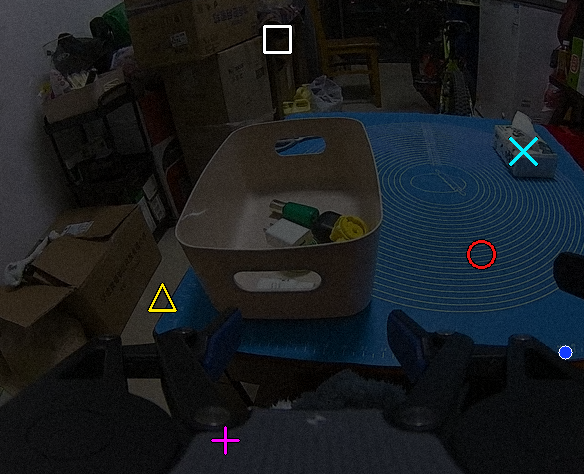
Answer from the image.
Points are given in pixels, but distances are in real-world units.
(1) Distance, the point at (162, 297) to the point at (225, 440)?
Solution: ~1069 mm
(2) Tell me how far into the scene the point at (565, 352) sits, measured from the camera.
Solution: ~271 mm
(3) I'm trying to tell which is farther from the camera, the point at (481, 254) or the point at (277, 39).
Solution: the point at (277, 39)
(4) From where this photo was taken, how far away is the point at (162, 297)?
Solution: ~1034 mm
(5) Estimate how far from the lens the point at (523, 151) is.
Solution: ~510 mm
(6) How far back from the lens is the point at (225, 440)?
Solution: ~53 mm
